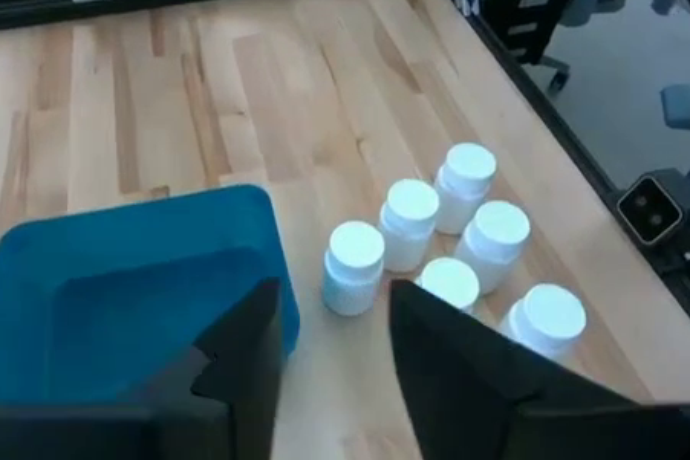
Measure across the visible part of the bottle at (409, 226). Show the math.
Physical span ≈ 3.8 cm
Edges: (380, 220), (431, 231)
Span in the image = √((431 - 380)² + (231 - 220)²) = 52 px
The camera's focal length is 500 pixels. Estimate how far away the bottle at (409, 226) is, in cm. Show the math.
Depth = focal length × physical span / span in the image = 500 × 3.8 / 52 = 36.5 cm
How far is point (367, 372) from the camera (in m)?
0.360
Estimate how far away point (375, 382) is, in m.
0.356
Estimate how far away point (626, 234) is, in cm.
43.7
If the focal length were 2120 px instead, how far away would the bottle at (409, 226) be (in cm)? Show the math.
Depth = focal length × physical span / span in the image = 2120 × 3.8 / 52 = 154.9 cm
